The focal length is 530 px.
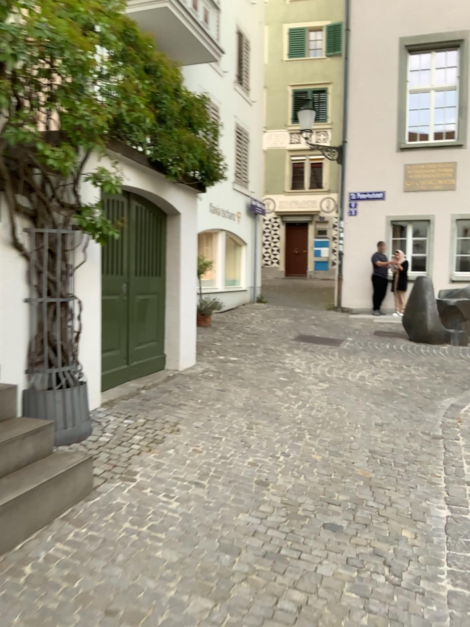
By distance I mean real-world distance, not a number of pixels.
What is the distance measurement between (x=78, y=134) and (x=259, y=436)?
8.48 ft

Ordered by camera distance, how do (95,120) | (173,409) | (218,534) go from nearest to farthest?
(218,534)
(95,120)
(173,409)

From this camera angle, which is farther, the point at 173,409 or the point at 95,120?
the point at 173,409

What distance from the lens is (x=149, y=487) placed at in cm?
314

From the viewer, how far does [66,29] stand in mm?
3176

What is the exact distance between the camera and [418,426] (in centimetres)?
483

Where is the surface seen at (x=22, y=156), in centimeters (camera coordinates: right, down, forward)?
(-140, -101, 344)

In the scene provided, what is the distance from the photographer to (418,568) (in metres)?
2.60

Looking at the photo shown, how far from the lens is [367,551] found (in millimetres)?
2693

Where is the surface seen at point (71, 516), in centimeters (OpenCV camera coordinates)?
(-87, 108, 277)

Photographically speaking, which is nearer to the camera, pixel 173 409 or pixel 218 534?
pixel 218 534

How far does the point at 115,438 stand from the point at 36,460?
959 mm

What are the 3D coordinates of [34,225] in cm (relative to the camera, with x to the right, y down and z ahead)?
(-137, -59, 357)

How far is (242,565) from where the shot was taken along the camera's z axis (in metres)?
2.47

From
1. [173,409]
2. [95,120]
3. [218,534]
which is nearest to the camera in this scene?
[218,534]

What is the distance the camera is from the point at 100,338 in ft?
14.5

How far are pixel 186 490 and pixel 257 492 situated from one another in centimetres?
43

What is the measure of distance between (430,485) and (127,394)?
2728 millimetres

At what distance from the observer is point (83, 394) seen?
3.92 meters

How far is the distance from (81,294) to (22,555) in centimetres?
220

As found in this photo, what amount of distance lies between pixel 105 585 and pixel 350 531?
1333 mm

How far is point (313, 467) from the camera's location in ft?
12.0
